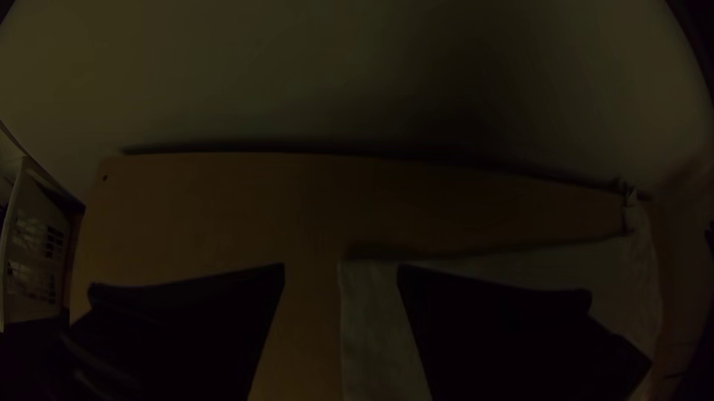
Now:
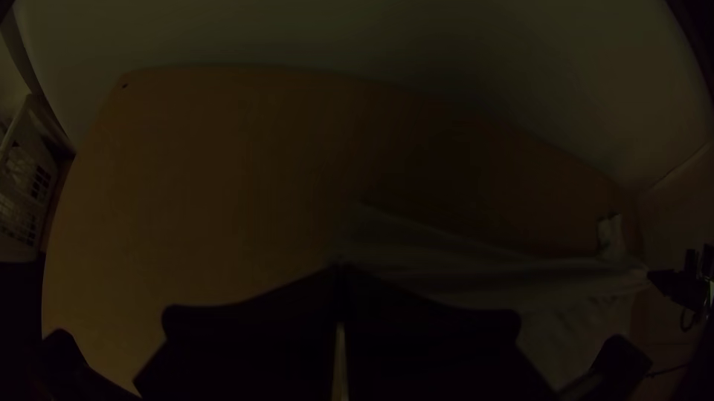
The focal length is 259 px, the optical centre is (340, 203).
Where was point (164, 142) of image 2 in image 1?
[154, 265]
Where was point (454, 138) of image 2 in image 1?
[494, 223]
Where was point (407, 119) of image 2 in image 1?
[437, 210]
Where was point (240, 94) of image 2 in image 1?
[227, 197]
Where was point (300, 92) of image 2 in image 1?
[300, 188]
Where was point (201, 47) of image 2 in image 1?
[175, 124]
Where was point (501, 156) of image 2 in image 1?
[544, 229]
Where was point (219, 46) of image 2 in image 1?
[195, 122]
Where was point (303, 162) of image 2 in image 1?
[313, 297]
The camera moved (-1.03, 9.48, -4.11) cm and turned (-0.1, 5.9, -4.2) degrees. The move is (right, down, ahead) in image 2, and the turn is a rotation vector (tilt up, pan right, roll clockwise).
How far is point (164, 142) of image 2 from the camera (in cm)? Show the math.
Same point in image 1: (154, 265)
Lens distortion: too large to triangulate
Estimated depth ≈ 19.0 cm
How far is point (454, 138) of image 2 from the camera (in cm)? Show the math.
Same point in image 1: (494, 223)
Lens distortion: too large to triangulate
Estimated depth ≈ 24.8 cm
